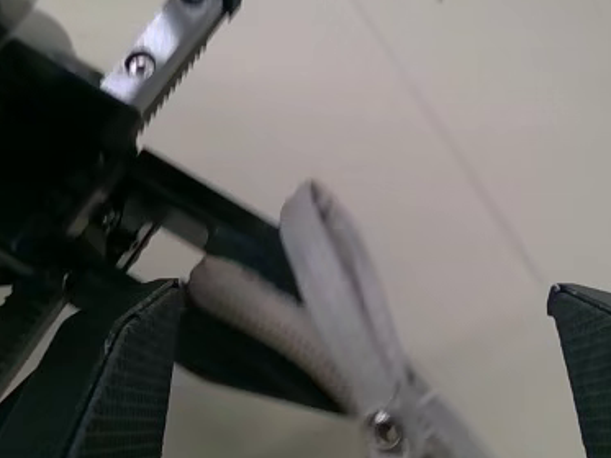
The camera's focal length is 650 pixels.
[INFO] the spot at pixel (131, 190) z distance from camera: 14.1cm
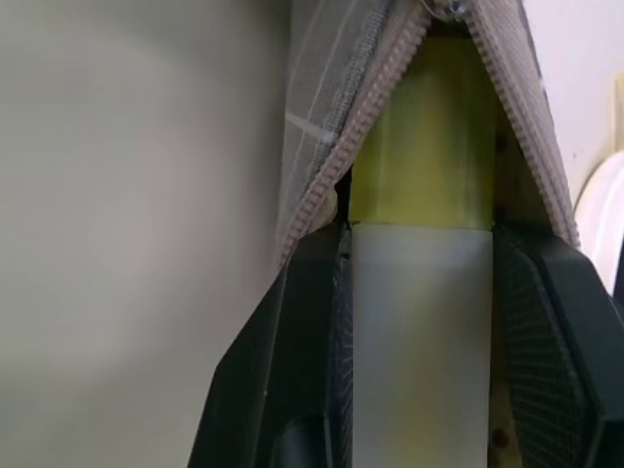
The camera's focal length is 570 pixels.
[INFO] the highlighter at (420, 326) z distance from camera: 9.3cm
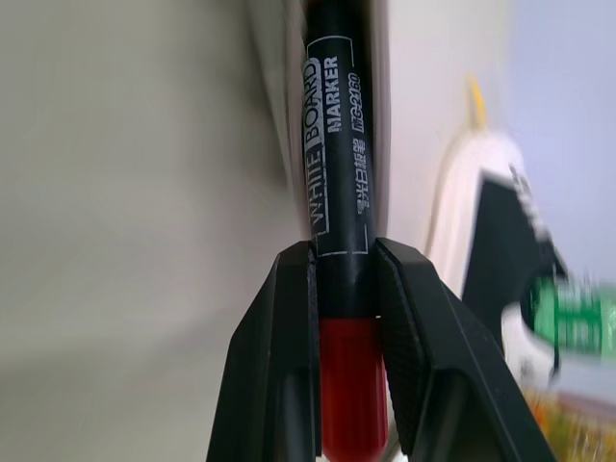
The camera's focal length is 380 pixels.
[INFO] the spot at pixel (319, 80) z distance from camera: 9.8cm
